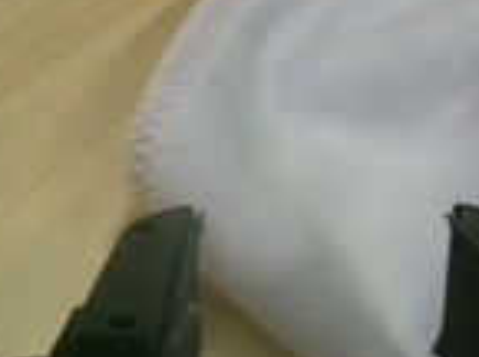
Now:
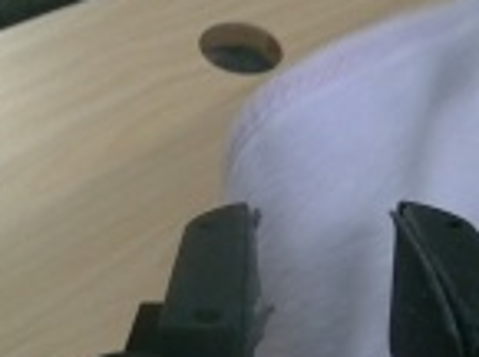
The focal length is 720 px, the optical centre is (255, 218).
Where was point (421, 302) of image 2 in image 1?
on the gripper
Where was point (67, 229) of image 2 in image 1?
out of view
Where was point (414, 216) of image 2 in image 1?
on the gripper
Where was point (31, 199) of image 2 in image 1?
out of view
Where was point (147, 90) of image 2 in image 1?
out of view
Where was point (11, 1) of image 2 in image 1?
out of view
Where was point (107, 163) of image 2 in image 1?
out of view
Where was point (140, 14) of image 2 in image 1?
out of view
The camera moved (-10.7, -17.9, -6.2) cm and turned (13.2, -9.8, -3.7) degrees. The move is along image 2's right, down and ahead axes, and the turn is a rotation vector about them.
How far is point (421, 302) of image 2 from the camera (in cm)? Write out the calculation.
Same point in image 1: it moves with the camera, so can't triangulate
Depth by eye: about 8.7 cm
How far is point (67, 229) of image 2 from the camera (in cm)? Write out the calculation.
Same point in image 1: out of view, so can't triangulate
Depth by eye: about 32.2 cm
